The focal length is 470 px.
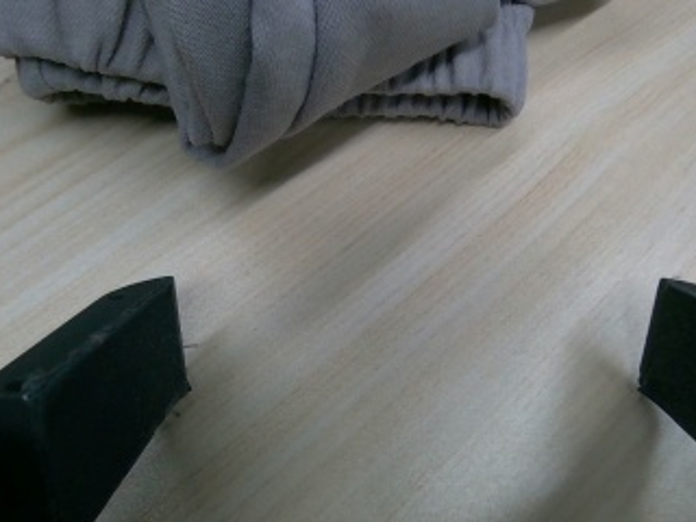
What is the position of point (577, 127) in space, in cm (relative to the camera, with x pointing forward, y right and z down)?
(12.5, 6.3, -3.6)

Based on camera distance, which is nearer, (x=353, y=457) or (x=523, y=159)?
(x=353, y=457)

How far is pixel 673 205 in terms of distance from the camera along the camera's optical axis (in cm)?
11.4

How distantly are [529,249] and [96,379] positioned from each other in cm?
9.1

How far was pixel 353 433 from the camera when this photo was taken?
94 mm

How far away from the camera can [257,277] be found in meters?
0.109

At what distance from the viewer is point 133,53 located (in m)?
0.100

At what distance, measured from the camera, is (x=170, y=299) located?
8.0cm

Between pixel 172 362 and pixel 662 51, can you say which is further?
pixel 662 51

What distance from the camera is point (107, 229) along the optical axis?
4.54 inches

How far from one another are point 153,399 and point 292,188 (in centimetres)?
6.1

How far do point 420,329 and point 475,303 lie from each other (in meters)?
0.014

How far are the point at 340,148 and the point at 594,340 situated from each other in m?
0.076

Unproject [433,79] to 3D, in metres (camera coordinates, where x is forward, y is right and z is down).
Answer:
(0.112, 0.021, -0.044)

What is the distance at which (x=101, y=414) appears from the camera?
64 mm

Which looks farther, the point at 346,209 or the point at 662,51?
the point at 662,51

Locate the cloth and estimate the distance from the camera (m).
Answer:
(257,66), 0.074 m

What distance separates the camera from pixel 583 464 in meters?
0.089
